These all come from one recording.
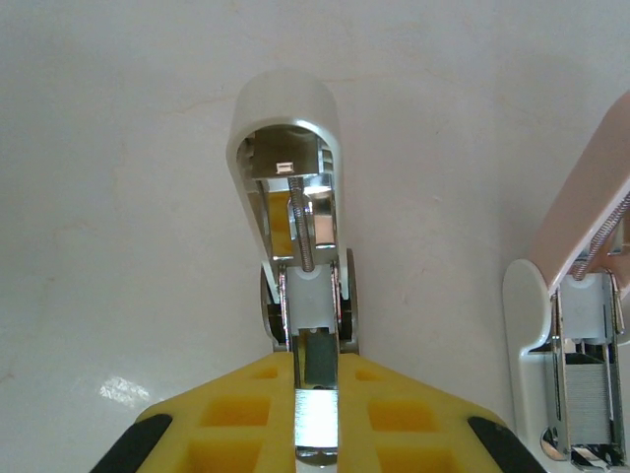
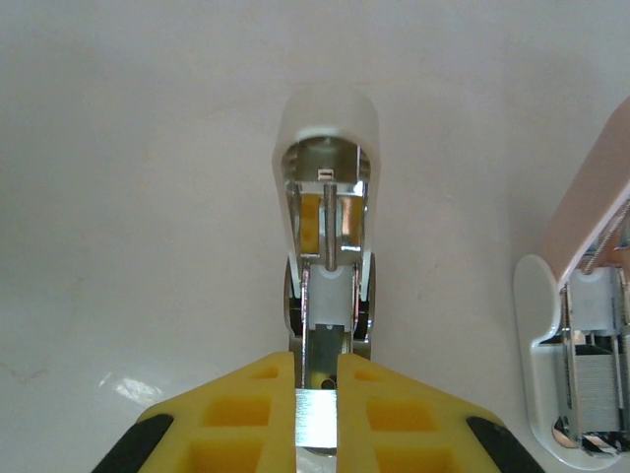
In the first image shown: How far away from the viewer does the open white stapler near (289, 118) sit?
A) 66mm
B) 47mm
A
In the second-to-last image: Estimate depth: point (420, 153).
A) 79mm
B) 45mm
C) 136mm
C
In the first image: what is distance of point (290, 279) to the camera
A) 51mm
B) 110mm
B
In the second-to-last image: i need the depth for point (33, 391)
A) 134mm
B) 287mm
A
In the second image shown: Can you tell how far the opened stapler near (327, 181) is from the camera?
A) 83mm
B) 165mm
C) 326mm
A
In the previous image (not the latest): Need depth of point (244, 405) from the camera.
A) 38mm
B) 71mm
B
